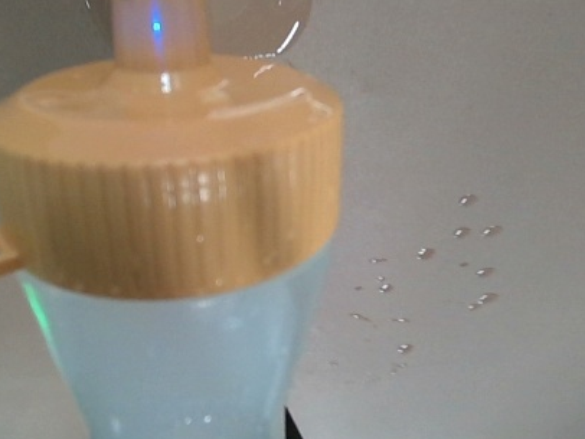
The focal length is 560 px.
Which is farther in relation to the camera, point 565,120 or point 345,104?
point 565,120

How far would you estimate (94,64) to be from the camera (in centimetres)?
24.4

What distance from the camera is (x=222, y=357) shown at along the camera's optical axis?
12.8 cm

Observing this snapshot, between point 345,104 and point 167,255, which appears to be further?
point 345,104

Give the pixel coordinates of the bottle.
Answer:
[189, 415]

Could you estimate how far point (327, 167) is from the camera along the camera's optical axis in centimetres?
29.4

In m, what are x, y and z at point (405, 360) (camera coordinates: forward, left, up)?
(0.480, -0.095, -0.120)

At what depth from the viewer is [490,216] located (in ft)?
1.165

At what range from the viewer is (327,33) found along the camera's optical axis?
25.0 cm

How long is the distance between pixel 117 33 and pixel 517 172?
231 millimetres

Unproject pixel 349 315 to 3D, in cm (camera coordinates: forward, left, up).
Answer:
(41.9, -4.2, -7.2)

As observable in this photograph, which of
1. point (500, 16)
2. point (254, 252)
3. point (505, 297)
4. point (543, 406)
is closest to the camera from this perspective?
point (254, 252)

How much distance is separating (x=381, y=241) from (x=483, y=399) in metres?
0.287

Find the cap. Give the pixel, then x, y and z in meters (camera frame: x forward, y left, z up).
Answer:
(162, 179), at (0.124, 0.029, 0.009)

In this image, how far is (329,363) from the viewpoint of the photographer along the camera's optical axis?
1.544 ft

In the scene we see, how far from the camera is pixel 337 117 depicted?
0.277 meters

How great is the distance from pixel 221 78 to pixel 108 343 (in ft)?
0.482

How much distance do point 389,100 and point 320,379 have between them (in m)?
0.289

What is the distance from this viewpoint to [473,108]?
0.292 m
